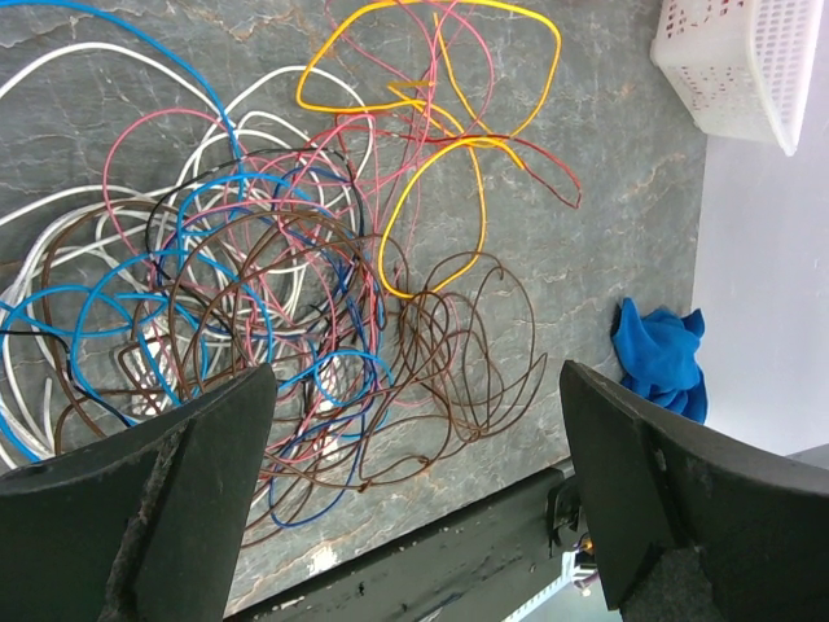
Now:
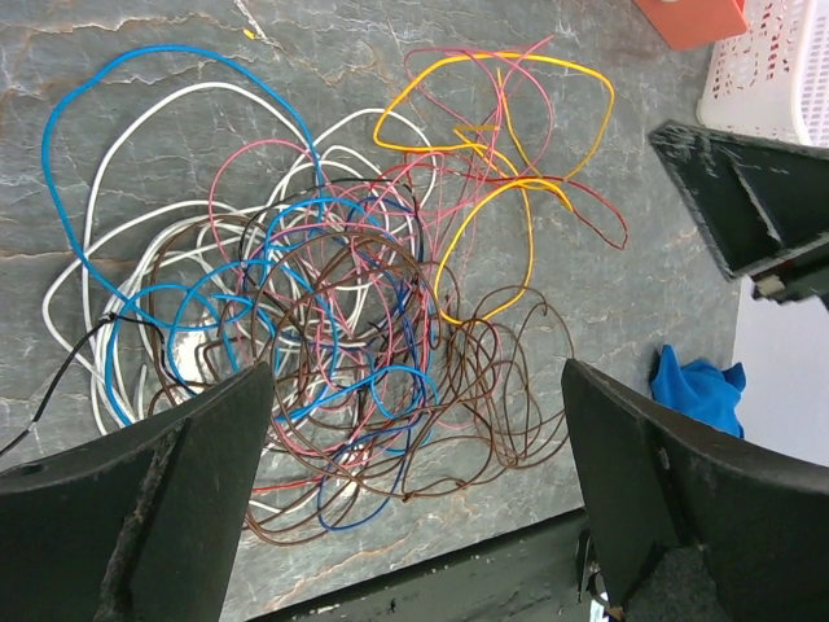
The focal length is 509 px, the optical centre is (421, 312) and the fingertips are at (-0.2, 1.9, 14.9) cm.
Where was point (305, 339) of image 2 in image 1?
[236, 331]
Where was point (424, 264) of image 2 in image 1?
[366, 238]
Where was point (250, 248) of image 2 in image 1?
[162, 235]
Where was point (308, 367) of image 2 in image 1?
[244, 361]
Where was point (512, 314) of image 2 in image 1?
[466, 281]
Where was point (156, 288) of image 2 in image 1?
[49, 291]
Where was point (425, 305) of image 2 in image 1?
[370, 281]
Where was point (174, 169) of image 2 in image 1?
[56, 150]
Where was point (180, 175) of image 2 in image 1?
[65, 157]
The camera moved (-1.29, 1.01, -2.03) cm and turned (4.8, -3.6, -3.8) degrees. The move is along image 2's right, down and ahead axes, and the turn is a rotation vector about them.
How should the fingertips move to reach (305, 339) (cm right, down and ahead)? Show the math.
Same point in image 1: (236, 331)
Lens distortion: small
Without the rotation = (236, 331) rotated by (-4.8, 3.6, 3.8) degrees = (268, 362)
Shift in x = 268 - 305 = -37 px
Pixels from centre = 268 - 421 = -153 px
Depth = (focal length * move right - pixels from centre * move ahead) / shift = (509 * (-1.29) - (-153) * (-2.03)) / (-37) = (-656.61 - 310.59) / (-37) = -967.2 / (-37) = 26.1 cm
Right of the camera = (x - centre x) * depth / focal length = (305 - 421) * 26.1 / 509 = -5.9 cm
Down from the camera = (y - centre y) * depth / focal length = (339 - 312) * 26.1 / 509 = 1.4 cm
From the fingertips = (right, down, depth) - fingertips = (-5.9, 1.4, 26.1) - (-0.2, 1.9, 14.9) = (-5.7, -0.5, 11.2) cm
Would closing now pinch that exact spot? no
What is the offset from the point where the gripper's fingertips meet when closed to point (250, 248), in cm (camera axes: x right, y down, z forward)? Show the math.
Same point in image 1: (162, 235)
Lens distortion: small
Without the rotation = (162, 235) rotated by (-4.8, 3.6, 3.8) degrees = (207, 264)
Shift in x = 207 - 250 = -43 px
Pixels from centre = 207 - 421 = -214 px
Depth = (focal length * move right - pixels from centre * move ahead) / shift = (509 * (-1.29) - (-214) * (-2.03)) / (-43) = (-656.61 - 434.42) / (-43) = -1091.03 / (-43) = 25.4 cm
Right of the camera = (x - centre x) * depth / focal length = (250 - 421) * 25.4 / 509 = -8.5 cm
Down from the camera = (y - centre y) * depth / focal length = (248 - 312) * 25.4 / 509 = -3.2 cm
From the fingertips = (right, down, depth) - fingertips = (-8.5, -3.2, 25.4) - (-0.2, 1.9, 14.9) = (-8.3, -5.1, 10.5) cm
Would closing now pinch that exact spot? no
